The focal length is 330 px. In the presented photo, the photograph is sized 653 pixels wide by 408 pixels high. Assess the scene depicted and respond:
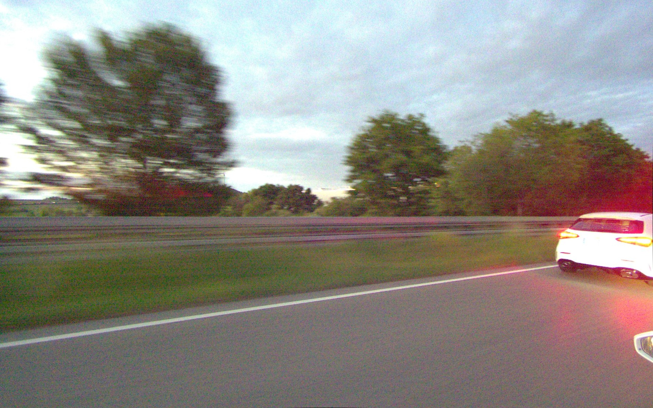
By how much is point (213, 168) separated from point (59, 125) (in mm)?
7130

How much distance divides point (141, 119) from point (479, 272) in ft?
52.3

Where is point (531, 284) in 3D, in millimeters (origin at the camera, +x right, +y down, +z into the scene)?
(3936, 1456, 6524)

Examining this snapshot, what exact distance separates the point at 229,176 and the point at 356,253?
17180 mm

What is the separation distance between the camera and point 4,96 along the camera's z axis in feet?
54.7

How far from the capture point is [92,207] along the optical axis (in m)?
18.1

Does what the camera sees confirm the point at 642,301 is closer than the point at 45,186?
Yes

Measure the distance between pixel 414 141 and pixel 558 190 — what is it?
968 inches

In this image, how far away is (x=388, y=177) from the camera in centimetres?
2734

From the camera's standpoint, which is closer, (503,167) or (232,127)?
(232,127)

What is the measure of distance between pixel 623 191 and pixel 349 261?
55390mm

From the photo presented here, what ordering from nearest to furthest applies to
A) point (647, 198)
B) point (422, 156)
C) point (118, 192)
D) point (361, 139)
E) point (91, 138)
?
point (91, 138) < point (118, 192) < point (422, 156) < point (361, 139) < point (647, 198)

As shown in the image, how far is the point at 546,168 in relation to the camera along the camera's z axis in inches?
1228

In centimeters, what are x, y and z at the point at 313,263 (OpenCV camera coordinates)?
(-33, 114, 698)

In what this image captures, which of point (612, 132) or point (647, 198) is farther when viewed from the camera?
point (647, 198)

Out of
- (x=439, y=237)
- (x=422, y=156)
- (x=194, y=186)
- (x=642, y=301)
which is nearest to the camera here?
(x=642, y=301)

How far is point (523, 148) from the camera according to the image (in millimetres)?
33714

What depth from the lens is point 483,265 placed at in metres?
8.10

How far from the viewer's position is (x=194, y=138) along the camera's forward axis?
18.1 m

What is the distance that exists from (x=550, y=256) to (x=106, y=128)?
1763 cm

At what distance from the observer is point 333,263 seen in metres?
7.10

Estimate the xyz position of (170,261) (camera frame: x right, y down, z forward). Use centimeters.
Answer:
(-293, 98, 618)

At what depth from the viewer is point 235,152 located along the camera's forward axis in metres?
20.0
